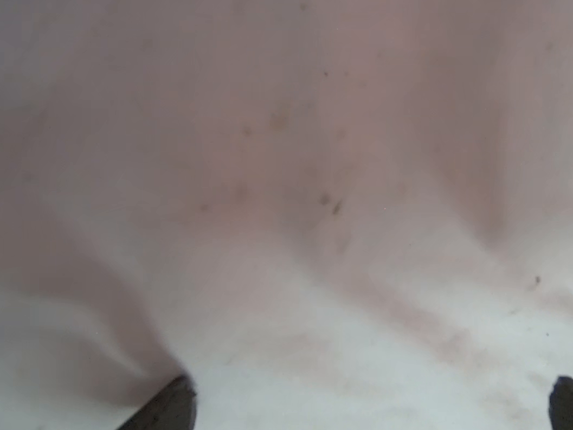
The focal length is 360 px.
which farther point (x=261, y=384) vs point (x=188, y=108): point (x=261, y=384)
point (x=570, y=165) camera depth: 9.4 centimeters
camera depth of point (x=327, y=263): 10.1 centimeters
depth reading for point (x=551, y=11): 7.6 centimeters
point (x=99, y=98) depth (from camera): 8.0 centimeters
